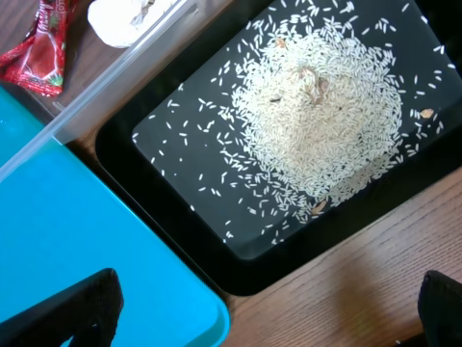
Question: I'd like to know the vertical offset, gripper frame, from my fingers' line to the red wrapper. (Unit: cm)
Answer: up by 4.5

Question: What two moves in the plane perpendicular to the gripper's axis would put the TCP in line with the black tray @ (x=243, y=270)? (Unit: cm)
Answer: left by 2.6, down by 14.2

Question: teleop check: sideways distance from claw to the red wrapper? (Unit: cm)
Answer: left by 19.4

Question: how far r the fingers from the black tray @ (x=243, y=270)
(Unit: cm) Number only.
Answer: 21.9

